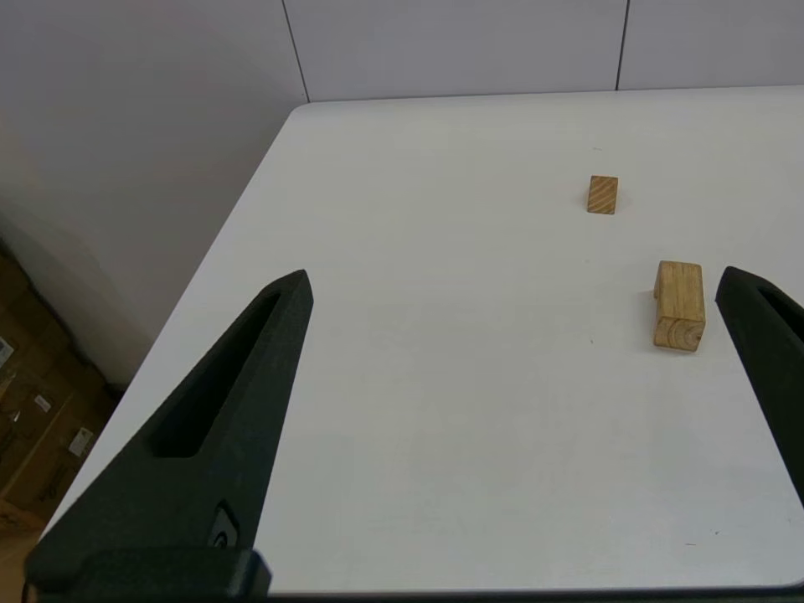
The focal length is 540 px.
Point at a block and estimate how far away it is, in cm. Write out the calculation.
Location: (677, 287)
Opposite edges: (657, 306), (703, 306)
Size in the image = 703 - 657 = 46 px
Physical size ≈ 3.1 cm
Distance = focal length · physical size / size in the image = 540 · 3.1 / 46 = 36.4 cm
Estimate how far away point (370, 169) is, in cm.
57.1
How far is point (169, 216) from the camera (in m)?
0.850
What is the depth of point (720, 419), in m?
0.336
